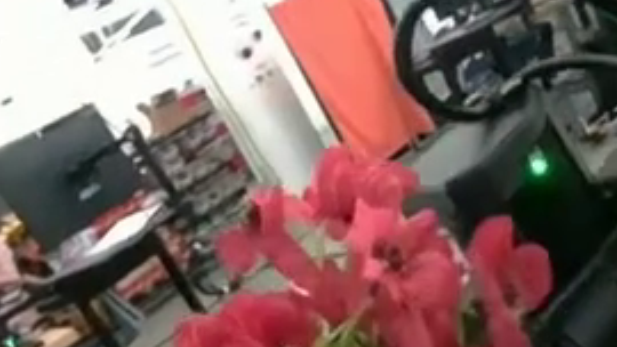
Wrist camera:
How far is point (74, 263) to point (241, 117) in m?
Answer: 2.61 m.
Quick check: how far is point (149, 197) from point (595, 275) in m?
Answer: 3.32 m.
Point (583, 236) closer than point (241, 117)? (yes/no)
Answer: Yes.
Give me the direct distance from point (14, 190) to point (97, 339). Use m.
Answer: 0.73 m.
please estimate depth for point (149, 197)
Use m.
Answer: 3.50 m.
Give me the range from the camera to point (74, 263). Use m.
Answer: 3.24 m.
